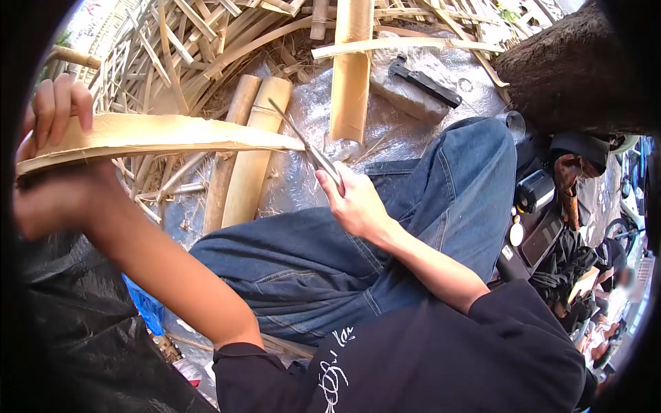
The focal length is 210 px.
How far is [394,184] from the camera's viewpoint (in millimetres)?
468

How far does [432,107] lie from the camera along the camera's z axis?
366 mm

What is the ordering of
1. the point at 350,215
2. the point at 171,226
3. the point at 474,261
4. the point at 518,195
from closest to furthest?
the point at 350,215 < the point at 474,261 < the point at 518,195 < the point at 171,226

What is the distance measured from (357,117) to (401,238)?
28.2 cm

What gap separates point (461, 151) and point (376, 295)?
0.300 meters

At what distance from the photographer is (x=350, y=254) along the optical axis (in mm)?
420

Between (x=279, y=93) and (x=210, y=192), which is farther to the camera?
(x=210, y=192)

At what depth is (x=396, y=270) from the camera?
360mm

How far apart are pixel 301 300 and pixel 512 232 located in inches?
20.56

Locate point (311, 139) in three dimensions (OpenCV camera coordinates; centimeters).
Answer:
(-6.4, -15.5, 49.6)

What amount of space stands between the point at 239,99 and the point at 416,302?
22.73 inches

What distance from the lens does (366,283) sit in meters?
0.397

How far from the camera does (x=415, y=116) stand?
1.410 feet

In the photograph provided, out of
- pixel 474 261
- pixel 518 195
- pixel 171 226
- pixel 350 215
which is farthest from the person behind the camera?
pixel 171 226

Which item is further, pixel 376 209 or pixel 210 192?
pixel 210 192

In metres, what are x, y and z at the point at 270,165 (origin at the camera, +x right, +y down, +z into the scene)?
(-0.170, -0.093, 0.508)

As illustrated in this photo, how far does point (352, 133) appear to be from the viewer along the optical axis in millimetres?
472

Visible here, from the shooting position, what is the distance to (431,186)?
1.137 feet

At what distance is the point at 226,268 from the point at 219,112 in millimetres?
495

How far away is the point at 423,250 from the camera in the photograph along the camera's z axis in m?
0.320

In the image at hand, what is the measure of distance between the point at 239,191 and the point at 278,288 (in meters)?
0.250

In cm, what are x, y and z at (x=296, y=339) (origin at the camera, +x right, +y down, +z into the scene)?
(-8.4, 27.6, 35.7)
